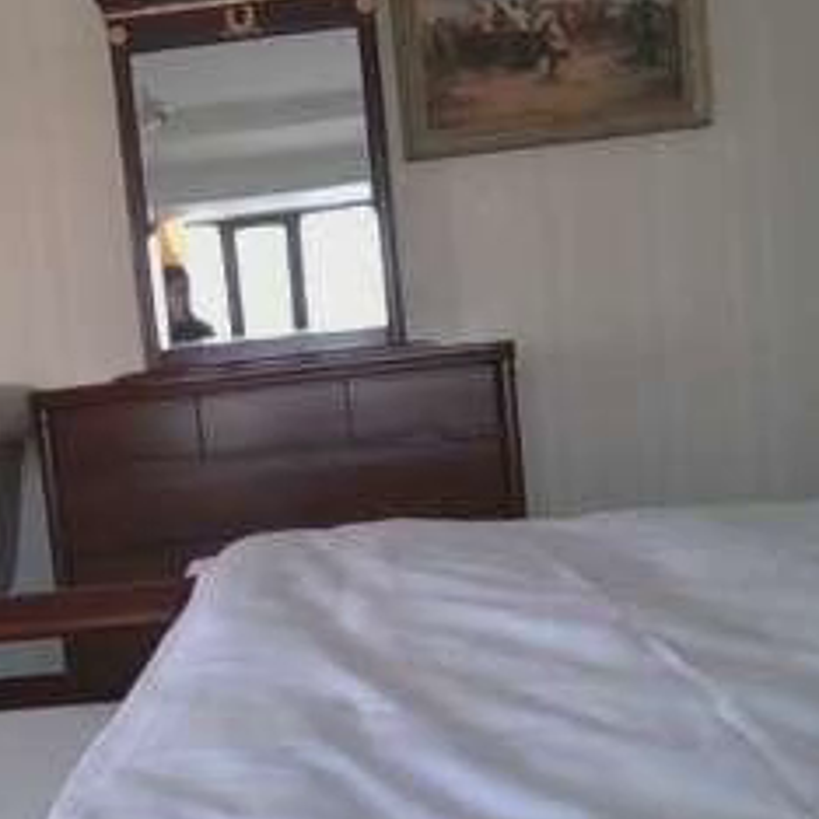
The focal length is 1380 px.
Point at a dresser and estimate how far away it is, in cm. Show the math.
Position in the image: (169, 463)
Opposite edges: (48, 487), (517, 431)
Size in the image = sqrt((517 - 48)^2 + (487 - 431)^2) = 472 px
True size ≈ 114.2 cm
Depth = focal length * true size / size in the image = 1380 * 114.2 / 472 = 333.9 cm
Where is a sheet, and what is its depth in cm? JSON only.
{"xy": [544, 691], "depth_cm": 88.1}
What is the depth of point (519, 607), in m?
1.144
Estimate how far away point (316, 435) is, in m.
3.330
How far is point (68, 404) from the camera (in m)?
3.357
